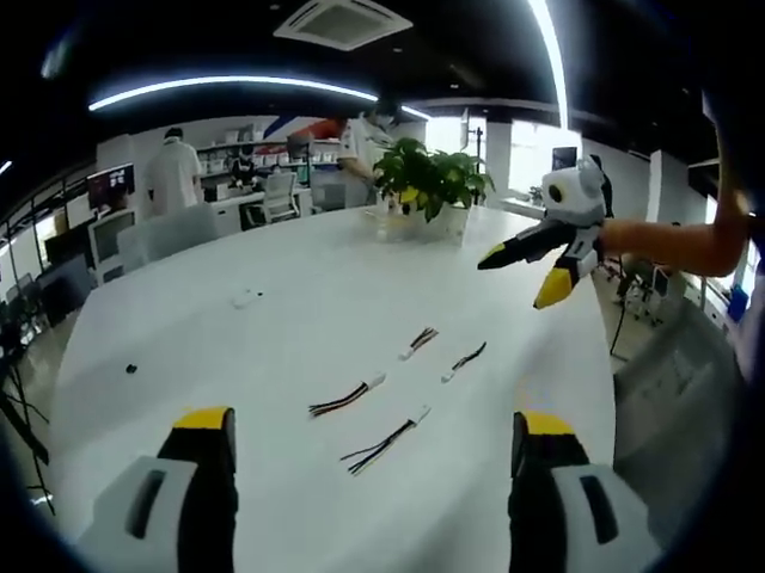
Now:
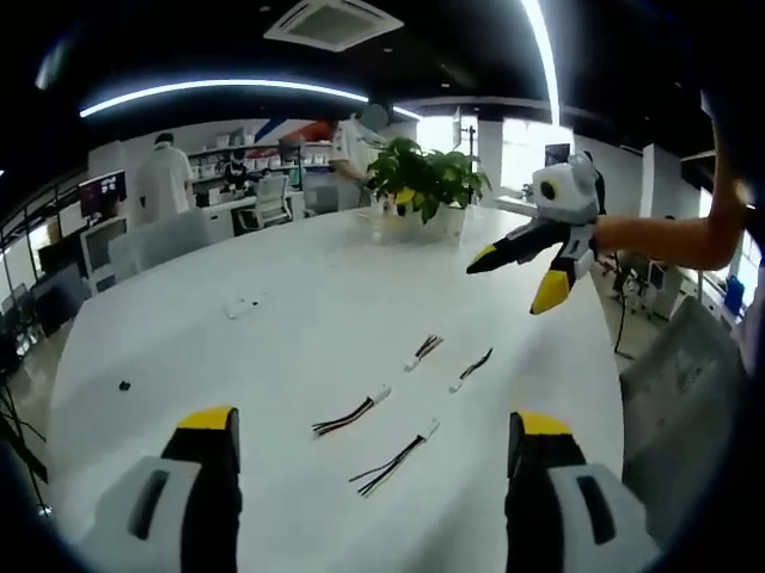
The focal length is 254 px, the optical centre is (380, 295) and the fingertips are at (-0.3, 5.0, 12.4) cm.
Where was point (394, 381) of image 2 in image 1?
[389, 369]
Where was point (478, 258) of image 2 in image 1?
[488, 256]
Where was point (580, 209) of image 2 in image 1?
[586, 212]
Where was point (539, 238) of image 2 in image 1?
[548, 238]
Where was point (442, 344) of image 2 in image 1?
[437, 336]
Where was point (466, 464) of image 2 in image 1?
[456, 449]
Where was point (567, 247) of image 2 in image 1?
[571, 248]
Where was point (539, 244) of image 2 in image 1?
[548, 244]
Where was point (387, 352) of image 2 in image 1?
[383, 343]
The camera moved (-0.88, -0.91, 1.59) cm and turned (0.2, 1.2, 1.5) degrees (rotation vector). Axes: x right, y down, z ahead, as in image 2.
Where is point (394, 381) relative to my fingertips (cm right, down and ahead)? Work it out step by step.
In image 1: (389, 369)
Lens distortion: too large to triangulate
Depth by eye ≈ 26.9 cm
Right of the camera ≈ 1.6 cm
Down from the camera ≈ 9.6 cm
From the fingertips = (right, down, depth) - fingertips = (1.6, 9.6, 26.9) - (-0.3, 5.0, 12.4) = (1.9, 4.6, 14.5) cm
Between the fingers? no
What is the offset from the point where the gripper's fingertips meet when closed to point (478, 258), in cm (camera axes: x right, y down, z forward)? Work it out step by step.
In image 1: (488, 256)
Lens distortion: too large to triangulate
Depth by eye ≈ 26.9 cm
Right of the camera ≈ 11.1 cm
Down from the camera ≈ -4.2 cm
From the fingertips = (right, down, depth) - fingertips = (11.1, -4.2, 26.9) - (-0.3, 5.0, 12.4) = (11.4, -9.2, 14.5) cm
Between the fingers? no
